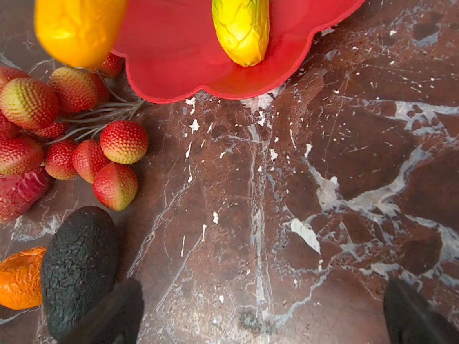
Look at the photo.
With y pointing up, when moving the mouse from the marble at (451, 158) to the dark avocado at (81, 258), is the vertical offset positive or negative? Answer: Negative.
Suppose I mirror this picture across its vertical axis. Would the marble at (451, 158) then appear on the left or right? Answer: Left.
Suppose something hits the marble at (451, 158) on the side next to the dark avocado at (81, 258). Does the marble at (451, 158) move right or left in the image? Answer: Right.
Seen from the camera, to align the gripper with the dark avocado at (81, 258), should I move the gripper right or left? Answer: Left.
